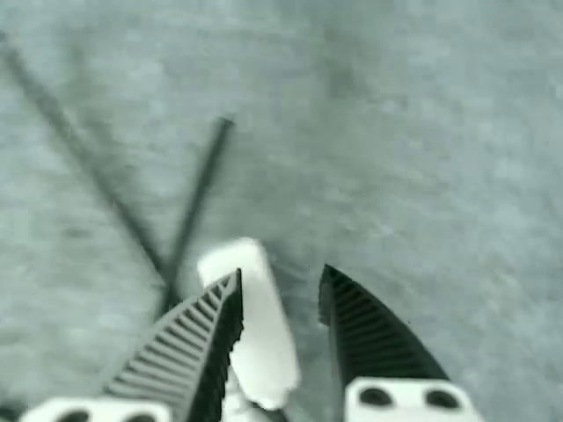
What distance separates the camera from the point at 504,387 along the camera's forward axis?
0.154 meters

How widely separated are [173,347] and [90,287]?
0.174 feet

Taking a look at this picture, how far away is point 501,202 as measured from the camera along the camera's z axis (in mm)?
144

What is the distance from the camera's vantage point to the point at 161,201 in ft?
0.415

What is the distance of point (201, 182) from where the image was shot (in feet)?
0.419

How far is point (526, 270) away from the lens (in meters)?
0.149

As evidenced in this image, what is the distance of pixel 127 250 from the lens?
127 millimetres

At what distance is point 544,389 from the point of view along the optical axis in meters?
0.155

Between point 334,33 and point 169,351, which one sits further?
point 334,33

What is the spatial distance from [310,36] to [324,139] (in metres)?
0.032

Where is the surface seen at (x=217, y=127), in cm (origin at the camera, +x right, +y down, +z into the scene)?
(-1.7, -2.5, 12.6)

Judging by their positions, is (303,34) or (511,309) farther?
(511,309)

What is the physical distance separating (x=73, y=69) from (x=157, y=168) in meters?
0.038

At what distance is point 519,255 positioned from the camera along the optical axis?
0.148 metres

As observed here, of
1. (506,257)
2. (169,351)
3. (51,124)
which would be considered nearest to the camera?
(169,351)

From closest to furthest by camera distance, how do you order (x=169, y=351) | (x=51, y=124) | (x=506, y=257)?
(x=169, y=351) → (x=51, y=124) → (x=506, y=257)

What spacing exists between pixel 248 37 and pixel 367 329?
0.091m

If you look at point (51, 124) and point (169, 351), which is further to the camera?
point (51, 124)

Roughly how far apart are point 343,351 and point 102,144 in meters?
0.092

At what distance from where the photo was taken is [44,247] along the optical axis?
0.125 m

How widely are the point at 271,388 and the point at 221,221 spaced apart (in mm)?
61

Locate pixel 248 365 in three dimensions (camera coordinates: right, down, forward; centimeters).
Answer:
(-0.8, 5.4, 13.7)

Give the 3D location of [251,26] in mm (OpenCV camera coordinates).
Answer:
(-6, -56, 124)
